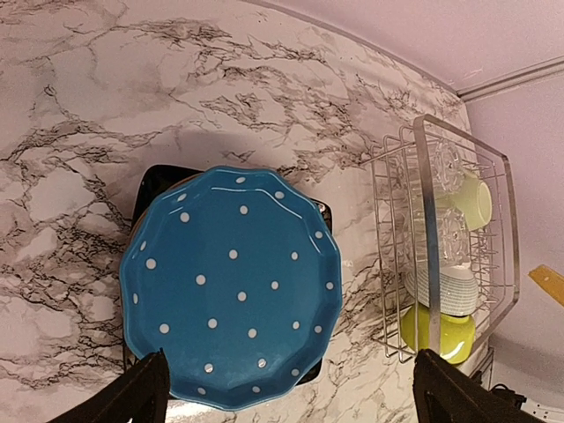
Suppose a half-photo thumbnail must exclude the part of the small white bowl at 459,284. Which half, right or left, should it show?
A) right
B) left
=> B
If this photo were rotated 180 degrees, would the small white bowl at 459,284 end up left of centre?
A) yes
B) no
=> A
